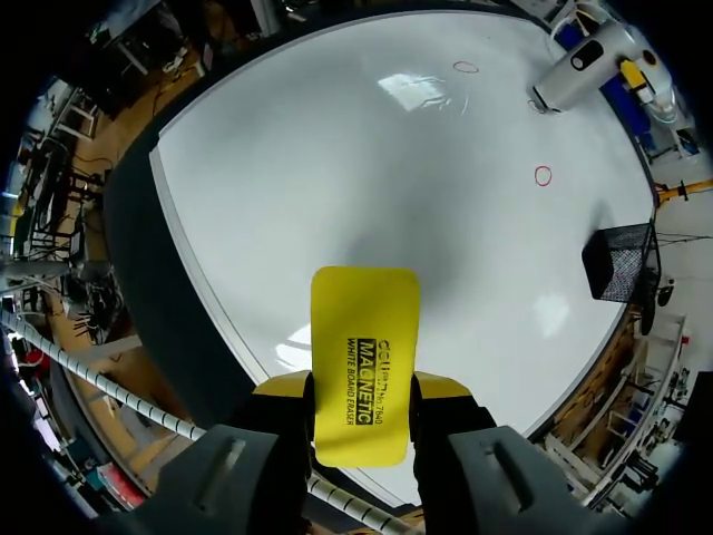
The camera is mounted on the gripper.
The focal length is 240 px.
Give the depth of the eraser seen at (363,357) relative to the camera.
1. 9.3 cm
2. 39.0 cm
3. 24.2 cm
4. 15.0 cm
1.
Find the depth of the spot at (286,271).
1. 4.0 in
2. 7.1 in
2.
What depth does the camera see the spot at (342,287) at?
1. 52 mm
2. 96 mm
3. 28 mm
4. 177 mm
2.
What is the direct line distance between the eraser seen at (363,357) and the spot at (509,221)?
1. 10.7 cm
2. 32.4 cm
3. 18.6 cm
3.
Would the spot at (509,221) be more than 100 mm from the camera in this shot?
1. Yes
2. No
1.
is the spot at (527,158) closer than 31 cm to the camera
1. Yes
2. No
1.
